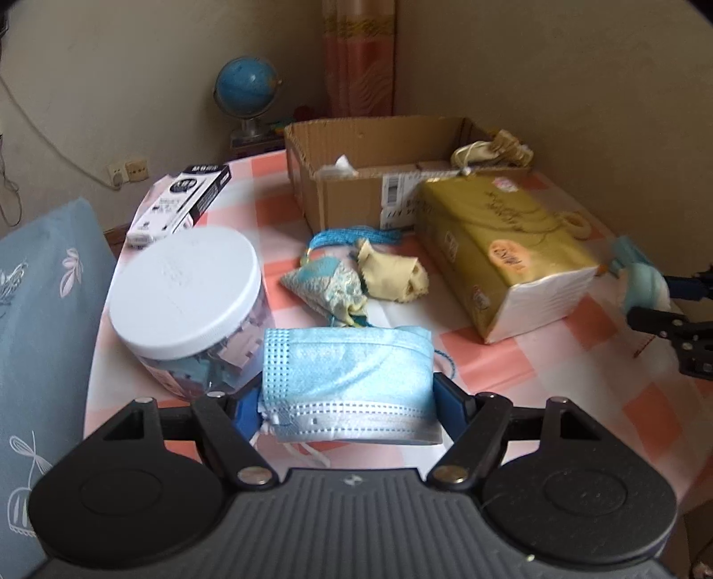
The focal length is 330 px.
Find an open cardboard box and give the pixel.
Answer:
(378,173)

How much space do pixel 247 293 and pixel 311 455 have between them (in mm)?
97

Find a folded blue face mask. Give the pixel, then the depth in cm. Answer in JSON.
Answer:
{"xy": [347, 378], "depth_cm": 11.9}

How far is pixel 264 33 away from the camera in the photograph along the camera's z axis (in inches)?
33.09

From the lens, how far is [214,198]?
1.180 ft

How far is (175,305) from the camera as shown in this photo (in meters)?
0.159

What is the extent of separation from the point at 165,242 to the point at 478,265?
20.8 centimetres

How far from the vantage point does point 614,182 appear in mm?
305

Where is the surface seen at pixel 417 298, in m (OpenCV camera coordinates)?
(0.049, 0.000, 0.250)

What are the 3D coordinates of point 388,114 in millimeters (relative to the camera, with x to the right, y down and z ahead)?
(103, -520, 831)

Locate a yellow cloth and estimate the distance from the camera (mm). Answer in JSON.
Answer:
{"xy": [391, 277], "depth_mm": 235}

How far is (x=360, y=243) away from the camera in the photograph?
0.277 meters

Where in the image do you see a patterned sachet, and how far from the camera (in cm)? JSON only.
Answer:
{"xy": [330, 288], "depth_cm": 22.5}

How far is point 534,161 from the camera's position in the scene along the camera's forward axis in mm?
433

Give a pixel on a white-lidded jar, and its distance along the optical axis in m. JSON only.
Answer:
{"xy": [186, 302], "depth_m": 0.161}

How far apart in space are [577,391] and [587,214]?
11.20 inches

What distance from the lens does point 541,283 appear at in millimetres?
183

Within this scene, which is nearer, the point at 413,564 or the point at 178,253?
the point at 413,564

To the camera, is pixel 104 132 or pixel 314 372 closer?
pixel 314 372

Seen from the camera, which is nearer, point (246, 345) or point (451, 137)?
point (246, 345)

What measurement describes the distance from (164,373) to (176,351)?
0.029m

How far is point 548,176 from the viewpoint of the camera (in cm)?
41.3
